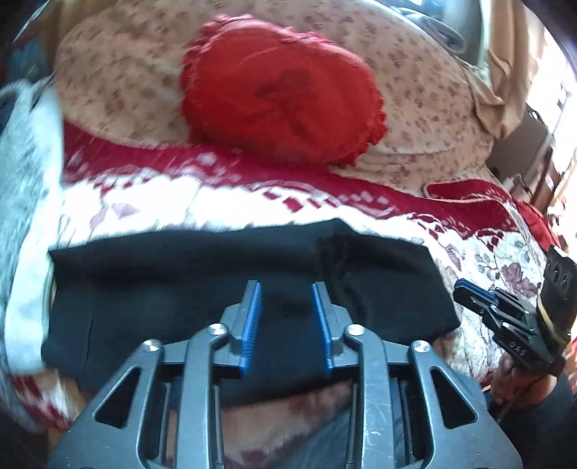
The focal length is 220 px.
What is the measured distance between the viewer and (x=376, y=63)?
1.393 feet

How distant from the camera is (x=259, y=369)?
129 millimetres

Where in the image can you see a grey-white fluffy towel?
[25, 180]

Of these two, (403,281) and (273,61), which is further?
(273,61)

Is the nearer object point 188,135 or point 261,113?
point 261,113

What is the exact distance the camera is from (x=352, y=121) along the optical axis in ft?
1.244

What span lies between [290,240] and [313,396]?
0.137 metres

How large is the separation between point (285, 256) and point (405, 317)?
0.121 metres

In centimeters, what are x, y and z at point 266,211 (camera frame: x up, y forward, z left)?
(2.9, 25.1, 2.2)

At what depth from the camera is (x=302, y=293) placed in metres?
0.174

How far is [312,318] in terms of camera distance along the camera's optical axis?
0.163 m

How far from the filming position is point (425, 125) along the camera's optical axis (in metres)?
0.524

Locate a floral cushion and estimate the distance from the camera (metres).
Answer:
(433, 108), 0.514 metres

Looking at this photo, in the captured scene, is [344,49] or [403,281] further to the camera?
[344,49]

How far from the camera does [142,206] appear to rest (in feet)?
0.686

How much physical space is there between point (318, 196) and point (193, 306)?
0.737 feet

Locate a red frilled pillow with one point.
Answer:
[285, 94]

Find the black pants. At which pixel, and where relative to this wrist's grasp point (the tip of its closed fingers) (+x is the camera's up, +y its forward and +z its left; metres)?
(216,289), offset (-0.004, 0.026, 0.051)

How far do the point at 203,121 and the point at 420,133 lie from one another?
58.2 cm

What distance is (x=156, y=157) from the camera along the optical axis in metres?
0.294

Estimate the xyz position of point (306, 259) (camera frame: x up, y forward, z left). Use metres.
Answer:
(-0.019, 0.186, -0.017)
